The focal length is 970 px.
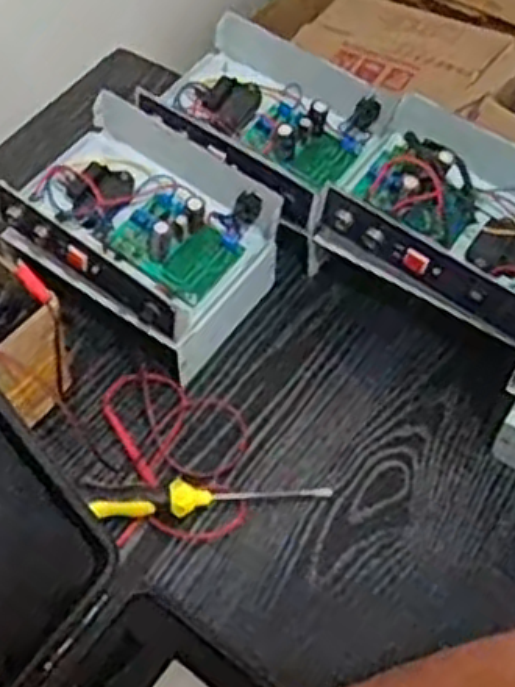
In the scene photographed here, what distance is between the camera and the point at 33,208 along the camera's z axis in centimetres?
79.1

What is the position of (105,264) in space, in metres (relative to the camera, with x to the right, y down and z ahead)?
(-0.123, -0.063, 0.779)

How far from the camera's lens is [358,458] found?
2.707 feet

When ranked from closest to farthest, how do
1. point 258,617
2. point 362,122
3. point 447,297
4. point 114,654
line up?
1. point 114,654
2. point 258,617
3. point 447,297
4. point 362,122

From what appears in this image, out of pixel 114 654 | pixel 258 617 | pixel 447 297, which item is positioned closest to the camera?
pixel 114 654

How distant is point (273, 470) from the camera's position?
808 millimetres

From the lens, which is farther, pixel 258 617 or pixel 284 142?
pixel 284 142

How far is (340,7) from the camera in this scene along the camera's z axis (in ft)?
5.528

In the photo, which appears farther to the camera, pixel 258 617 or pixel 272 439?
pixel 272 439

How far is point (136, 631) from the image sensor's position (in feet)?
2.107

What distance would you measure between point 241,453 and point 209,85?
14.31 inches

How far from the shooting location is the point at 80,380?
2.740ft

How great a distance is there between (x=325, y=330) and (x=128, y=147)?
24.7cm

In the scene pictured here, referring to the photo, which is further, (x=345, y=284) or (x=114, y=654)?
(x=345, y=284)

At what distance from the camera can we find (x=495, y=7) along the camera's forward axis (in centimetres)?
191.9

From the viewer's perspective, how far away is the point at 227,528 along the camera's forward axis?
0.774 metres

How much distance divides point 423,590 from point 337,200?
310mm

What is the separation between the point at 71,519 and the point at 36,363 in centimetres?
17.0

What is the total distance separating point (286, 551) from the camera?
77.4 cm

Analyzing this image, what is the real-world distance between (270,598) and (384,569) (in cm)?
9.2

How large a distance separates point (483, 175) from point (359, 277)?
145mm

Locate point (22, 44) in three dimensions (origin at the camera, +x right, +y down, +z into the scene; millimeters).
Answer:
(-526, -668, 2097)

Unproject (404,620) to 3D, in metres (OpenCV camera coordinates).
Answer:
(0.106, 0.200, 0.754)
